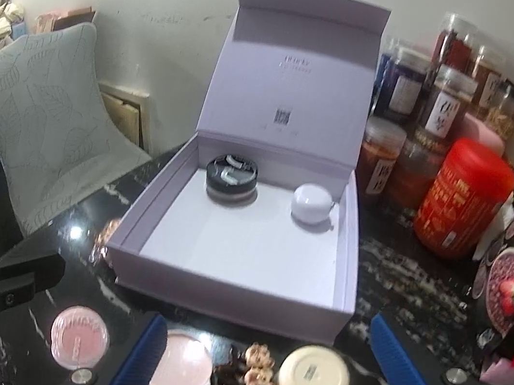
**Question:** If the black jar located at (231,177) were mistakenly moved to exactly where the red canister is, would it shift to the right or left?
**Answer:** Right.

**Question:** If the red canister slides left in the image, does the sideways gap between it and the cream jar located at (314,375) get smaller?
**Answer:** Yes.

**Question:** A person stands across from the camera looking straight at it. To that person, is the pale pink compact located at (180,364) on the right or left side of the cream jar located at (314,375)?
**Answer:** Right.

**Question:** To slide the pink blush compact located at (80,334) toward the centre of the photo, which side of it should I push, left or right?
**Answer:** Left.

